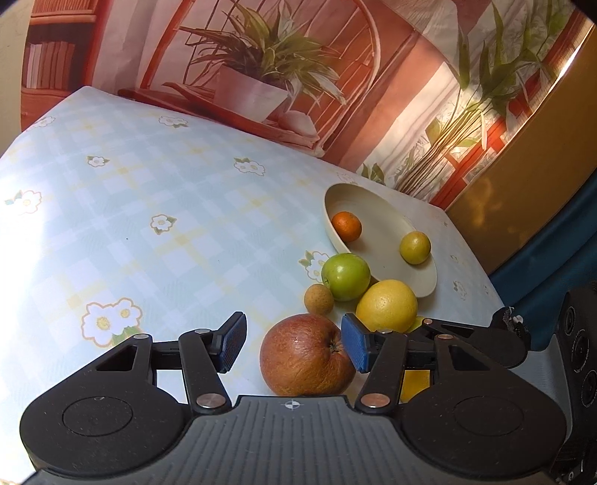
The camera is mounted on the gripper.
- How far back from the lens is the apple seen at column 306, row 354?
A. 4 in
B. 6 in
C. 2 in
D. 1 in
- B
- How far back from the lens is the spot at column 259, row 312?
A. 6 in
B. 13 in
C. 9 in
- C
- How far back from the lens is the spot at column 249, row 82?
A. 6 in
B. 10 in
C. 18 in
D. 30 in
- C
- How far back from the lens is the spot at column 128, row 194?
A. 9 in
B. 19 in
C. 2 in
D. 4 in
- A
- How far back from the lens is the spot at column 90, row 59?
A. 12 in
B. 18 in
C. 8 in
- A
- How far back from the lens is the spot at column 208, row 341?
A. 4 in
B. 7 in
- A
